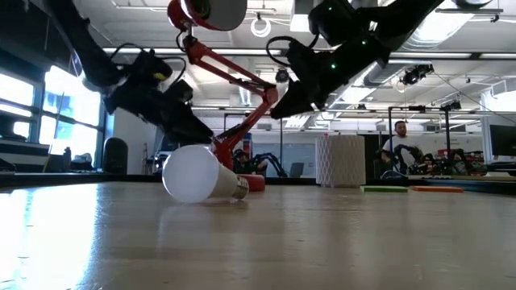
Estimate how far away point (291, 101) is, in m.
0.46
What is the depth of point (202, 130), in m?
0.52
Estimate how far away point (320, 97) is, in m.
0.52
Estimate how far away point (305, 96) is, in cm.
43.7
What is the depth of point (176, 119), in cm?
48.8
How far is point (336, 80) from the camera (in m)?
0.44
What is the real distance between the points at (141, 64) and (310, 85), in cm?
36.3
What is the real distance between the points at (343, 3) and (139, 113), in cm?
42.5
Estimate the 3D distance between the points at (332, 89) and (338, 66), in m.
0.04
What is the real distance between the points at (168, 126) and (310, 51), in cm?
32.0
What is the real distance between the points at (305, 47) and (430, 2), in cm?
20.6
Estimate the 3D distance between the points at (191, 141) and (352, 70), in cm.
34.5
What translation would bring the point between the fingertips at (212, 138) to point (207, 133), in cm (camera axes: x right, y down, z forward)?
-0.5, -0.9, -2.7
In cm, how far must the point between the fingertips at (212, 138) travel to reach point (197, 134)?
4.1
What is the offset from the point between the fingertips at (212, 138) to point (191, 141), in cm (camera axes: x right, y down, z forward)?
-4.7, 0.7, 1.3
